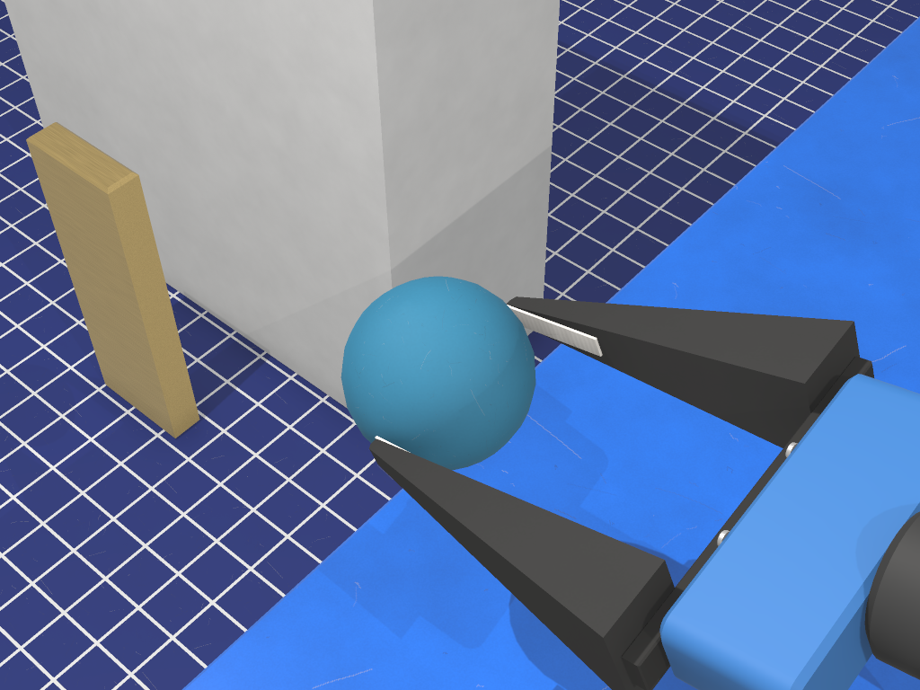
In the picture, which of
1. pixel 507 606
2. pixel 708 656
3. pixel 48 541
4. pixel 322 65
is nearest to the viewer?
pixel 708 656

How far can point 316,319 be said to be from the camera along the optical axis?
1.462m

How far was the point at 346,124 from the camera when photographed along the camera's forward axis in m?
1.193

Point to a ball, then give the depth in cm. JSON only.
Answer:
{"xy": [439, 371], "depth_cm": 40.6}

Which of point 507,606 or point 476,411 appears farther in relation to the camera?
point 507,606

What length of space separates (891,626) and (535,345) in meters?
1.309

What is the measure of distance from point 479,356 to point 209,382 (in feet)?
3.974

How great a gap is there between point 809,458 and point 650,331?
76 millimetres

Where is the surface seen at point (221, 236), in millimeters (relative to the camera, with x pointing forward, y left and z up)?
(1504, 281, 127)

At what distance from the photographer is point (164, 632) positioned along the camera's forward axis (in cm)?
134.2

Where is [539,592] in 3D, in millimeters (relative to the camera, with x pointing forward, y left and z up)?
(348, -22, -67)

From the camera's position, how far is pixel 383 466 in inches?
16.44

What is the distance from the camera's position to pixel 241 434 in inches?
59.90

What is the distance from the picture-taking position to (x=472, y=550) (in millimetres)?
386

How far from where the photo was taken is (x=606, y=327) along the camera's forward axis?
0.415 meters

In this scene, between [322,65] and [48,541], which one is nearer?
[322,65]

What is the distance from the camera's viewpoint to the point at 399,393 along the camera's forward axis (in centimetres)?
40.9

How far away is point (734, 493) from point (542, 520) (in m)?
0.208
